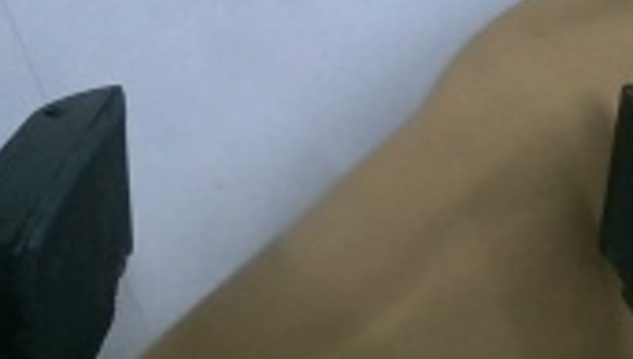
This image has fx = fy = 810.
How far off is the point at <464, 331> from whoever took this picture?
The depth is 9.5 centimetres.
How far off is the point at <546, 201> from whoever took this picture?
The depth is 9.8 centimetres.
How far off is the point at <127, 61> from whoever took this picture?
The depth is 14.2 centimetres.
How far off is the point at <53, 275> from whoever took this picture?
The depth is 7.1 centimetres.
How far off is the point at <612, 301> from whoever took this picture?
The depth is 9.7 centimetres.
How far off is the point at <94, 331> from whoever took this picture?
The depth is 8.3 centimetres.
